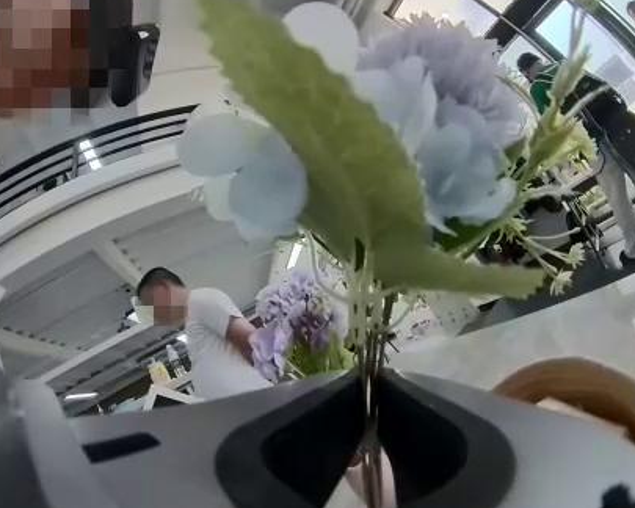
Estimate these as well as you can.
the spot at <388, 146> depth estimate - 2.8 inches
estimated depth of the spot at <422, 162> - 3.2 inches
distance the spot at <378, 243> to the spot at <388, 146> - 1.4 inches
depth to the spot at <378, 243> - 3.5 inches
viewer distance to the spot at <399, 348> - 176.1 inches
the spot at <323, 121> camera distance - 2.8 inches
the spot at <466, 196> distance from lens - 3.2 inches
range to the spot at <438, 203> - 3.4 inches
